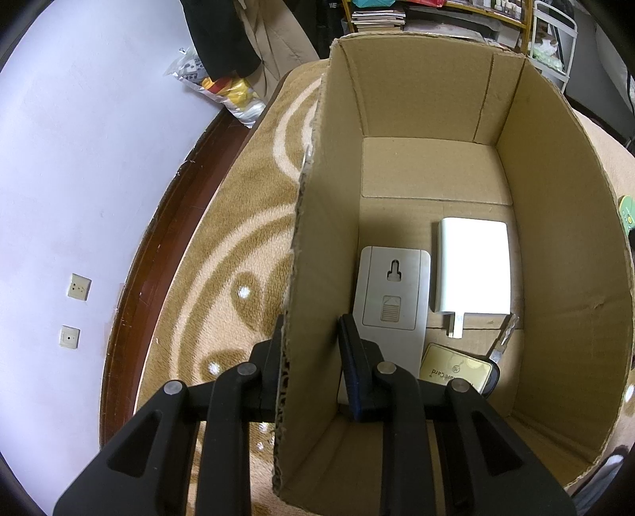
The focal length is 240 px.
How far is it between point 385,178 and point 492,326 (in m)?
0.143

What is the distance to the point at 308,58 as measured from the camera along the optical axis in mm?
699

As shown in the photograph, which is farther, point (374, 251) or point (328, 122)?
point (374, 251)

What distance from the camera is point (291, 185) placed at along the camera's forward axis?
239 millimetres

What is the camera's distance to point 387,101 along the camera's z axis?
158 millimetres

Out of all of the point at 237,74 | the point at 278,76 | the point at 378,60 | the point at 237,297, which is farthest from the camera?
the point at 278,76

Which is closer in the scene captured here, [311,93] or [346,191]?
[346,191]

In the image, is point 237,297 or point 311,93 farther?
point 311,93

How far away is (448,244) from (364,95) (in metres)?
0.127

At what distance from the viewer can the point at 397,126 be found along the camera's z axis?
0.603ft

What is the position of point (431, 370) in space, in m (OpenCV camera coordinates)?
(0.077, 0.073, 0.136)

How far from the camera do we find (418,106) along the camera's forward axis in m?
0.156

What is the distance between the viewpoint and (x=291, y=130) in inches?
10.85

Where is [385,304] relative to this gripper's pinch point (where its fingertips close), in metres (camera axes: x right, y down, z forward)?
(0.045, -0.006, 0.018)

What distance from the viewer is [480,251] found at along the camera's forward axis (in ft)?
0.421

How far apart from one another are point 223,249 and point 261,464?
210 millimetres

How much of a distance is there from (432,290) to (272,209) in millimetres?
164

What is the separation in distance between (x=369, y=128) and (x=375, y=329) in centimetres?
16.8

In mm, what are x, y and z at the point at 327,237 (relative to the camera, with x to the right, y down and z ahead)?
(6, -9, 103)

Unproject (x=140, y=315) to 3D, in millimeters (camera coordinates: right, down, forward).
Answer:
(-735, 240, 827)

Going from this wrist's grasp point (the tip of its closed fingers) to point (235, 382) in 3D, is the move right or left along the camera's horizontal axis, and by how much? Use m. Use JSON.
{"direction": "left", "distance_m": 0.025}

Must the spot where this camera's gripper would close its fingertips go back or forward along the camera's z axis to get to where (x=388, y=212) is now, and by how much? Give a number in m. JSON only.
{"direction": "forward", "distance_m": 0.050}

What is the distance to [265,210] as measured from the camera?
0.782ft

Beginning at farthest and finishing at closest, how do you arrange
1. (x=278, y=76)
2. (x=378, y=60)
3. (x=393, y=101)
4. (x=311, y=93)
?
(x=278, y=76)
(x=311, y=93)
(x=393, y=101)
(x=378, y=60)

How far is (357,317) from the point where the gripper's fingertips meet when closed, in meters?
0.034

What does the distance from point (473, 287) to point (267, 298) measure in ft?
0.520

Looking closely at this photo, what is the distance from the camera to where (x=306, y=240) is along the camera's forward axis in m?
0.081
